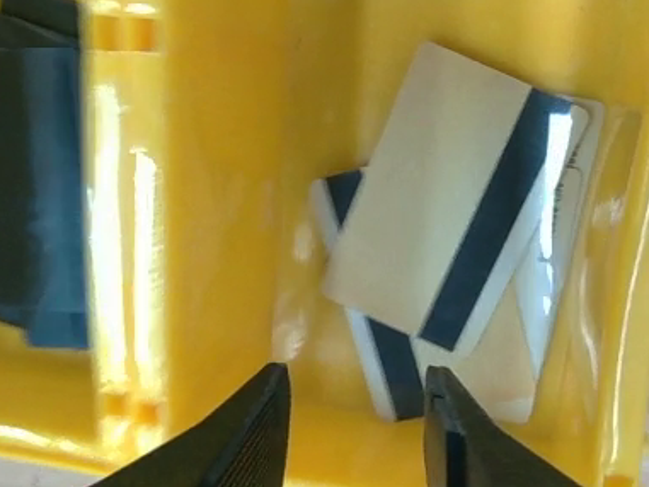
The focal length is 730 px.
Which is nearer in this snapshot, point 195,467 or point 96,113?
point 195,467

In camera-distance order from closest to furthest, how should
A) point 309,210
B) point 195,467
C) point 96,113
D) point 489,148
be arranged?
point 195,467 → point 96,113 → point 489,148 → point 309,210

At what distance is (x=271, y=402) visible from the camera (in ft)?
0.425

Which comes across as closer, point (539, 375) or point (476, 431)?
point (476, 431)

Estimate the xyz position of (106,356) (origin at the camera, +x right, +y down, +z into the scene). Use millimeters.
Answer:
(-53, 28, 184)

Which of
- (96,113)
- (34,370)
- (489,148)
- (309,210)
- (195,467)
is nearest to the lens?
(195,467)

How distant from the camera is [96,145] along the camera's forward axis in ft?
0.571

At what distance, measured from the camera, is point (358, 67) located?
0.229 meters

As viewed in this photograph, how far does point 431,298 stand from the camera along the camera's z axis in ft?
0.766

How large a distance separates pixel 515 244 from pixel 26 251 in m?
0.164

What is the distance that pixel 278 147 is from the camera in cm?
23.5

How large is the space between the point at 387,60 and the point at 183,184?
83 millimetres

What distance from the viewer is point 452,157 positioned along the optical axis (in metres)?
0.224

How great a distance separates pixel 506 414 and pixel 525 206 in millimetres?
70

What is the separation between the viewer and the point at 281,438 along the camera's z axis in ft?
0.476

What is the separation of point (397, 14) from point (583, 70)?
57 millimetres

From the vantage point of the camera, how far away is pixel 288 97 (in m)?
0.236

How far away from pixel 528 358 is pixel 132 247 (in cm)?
12.9

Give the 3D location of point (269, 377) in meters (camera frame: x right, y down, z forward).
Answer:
(-0.010, 0.025, 0.138)

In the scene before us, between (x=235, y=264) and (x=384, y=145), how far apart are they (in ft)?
0.192

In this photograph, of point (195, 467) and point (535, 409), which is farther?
point (535, 409)

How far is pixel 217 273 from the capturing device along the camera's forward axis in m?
0.202

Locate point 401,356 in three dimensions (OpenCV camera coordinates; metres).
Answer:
(0.026, 0.038, 0.240)
